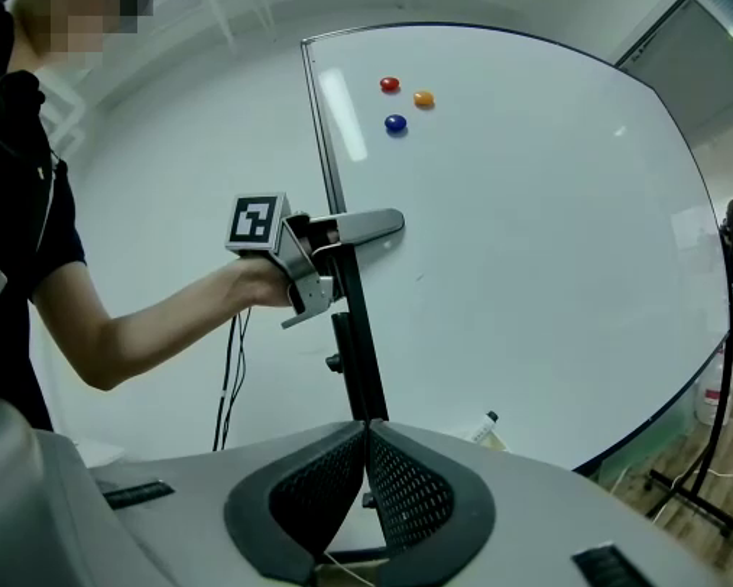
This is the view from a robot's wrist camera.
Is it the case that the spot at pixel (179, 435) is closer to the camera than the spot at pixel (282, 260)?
no
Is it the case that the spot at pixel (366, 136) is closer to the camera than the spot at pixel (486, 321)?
no
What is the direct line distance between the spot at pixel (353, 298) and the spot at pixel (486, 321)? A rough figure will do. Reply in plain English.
About 6 inches, straight-line.
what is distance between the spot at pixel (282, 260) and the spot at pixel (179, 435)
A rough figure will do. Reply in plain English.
Roughly 45 inches in a straight line.
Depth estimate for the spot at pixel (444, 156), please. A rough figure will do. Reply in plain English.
It's roughly 10 inches from the lens.
